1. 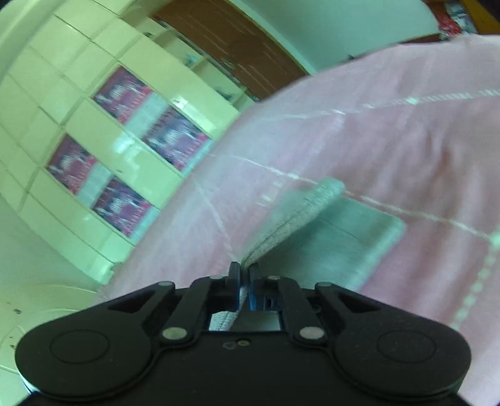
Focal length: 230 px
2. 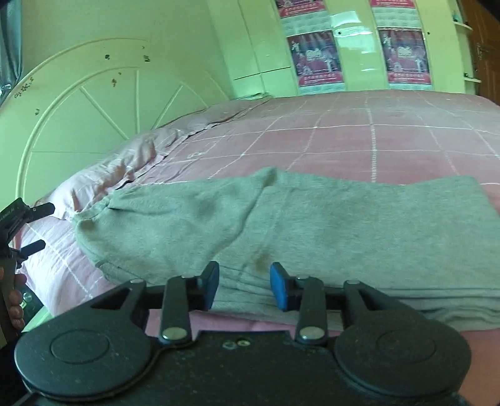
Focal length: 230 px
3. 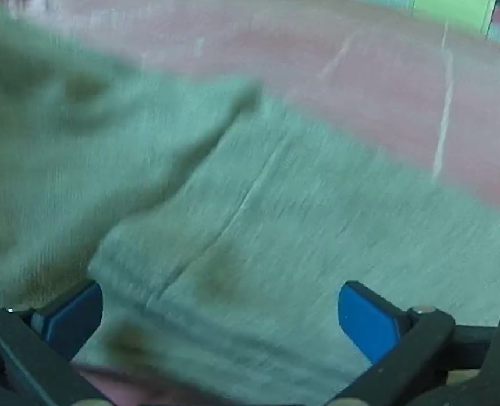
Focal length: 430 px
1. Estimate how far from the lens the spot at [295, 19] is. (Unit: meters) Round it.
0.7 meters
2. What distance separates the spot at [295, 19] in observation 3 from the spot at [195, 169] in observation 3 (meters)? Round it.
0.5 meters
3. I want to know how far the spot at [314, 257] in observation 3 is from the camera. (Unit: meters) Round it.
0.2 meters
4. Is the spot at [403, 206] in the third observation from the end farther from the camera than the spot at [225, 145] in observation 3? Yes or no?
No
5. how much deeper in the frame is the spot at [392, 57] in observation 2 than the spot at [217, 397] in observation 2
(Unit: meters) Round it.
1.2 meters
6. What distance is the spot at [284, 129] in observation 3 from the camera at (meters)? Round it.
0.3 meters
